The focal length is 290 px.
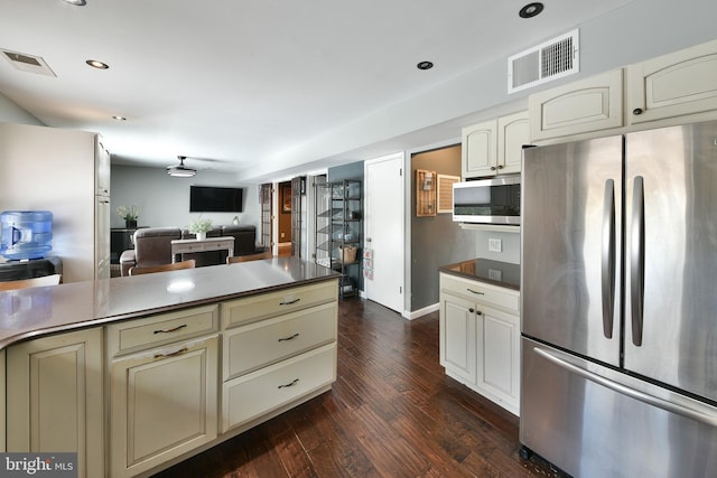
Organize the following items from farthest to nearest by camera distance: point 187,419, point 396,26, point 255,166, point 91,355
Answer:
point 255,166, point 396,26, point 187,419, point 91,355

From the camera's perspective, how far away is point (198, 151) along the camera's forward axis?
5602 mm

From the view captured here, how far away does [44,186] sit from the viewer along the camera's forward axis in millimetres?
2629

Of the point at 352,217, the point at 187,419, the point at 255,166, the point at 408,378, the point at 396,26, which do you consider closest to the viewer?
the point at 187,419

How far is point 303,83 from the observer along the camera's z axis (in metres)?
2.62

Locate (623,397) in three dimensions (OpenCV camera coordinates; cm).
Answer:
(115, 69, 127)

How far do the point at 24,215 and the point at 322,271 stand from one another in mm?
2676

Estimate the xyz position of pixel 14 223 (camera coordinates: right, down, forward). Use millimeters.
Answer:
(-2981, -136, 2529)

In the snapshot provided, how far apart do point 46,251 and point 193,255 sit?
9.24 feet

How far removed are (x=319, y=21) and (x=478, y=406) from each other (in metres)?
2.74

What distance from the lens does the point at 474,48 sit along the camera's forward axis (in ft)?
6.60

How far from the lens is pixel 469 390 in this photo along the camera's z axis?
7.38ft

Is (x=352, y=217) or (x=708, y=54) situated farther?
(x=352, y=217)

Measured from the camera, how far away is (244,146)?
5.19 m

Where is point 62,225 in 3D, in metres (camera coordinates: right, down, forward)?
(-2.71, -0.12, 2.67)

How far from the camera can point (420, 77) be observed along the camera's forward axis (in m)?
2.45

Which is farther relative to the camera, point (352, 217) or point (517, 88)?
point (352, 217)

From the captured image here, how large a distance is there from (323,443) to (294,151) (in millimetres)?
4563

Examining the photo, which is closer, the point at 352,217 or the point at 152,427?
the point at 152,427

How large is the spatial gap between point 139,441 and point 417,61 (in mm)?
2821

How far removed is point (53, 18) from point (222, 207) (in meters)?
7.41

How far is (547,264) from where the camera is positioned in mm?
1507

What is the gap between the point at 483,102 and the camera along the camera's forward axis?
2205 millimetres
